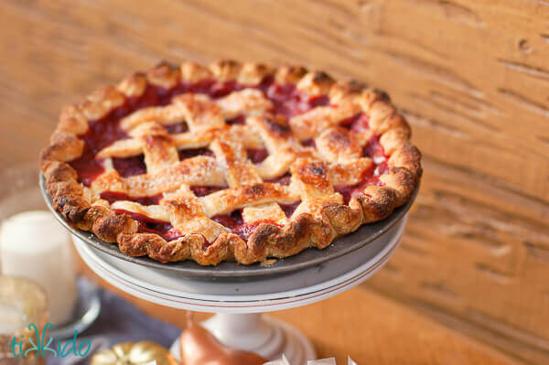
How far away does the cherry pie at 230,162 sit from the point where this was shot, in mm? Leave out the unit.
634
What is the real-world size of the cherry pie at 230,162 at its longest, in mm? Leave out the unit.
263
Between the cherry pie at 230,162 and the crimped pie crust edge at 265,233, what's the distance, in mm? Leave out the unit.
97
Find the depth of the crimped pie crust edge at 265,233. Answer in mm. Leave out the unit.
552
